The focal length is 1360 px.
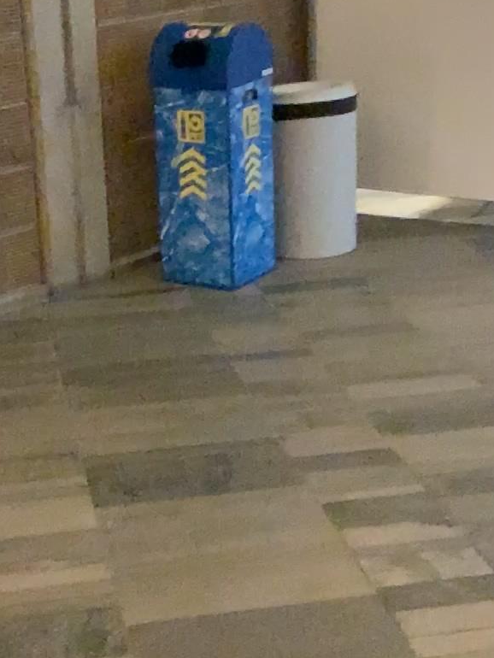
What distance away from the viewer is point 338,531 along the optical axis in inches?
138

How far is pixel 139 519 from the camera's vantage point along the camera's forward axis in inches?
142

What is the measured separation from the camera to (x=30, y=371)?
15.3 feet

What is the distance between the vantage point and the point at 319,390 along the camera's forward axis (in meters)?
4.45
